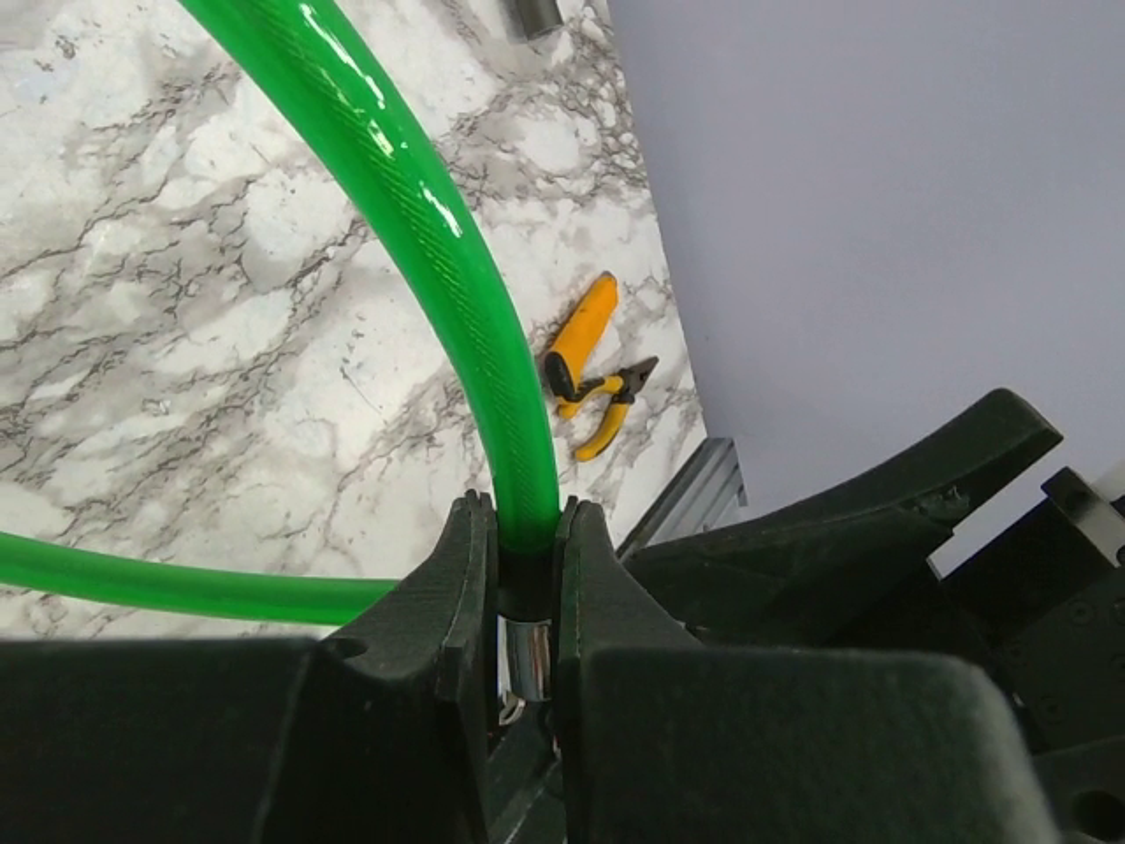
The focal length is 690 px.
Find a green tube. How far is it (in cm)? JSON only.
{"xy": [44, 567], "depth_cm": 16.6}
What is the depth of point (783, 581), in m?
0.193
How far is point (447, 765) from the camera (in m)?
0.058
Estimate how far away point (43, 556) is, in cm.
16.7
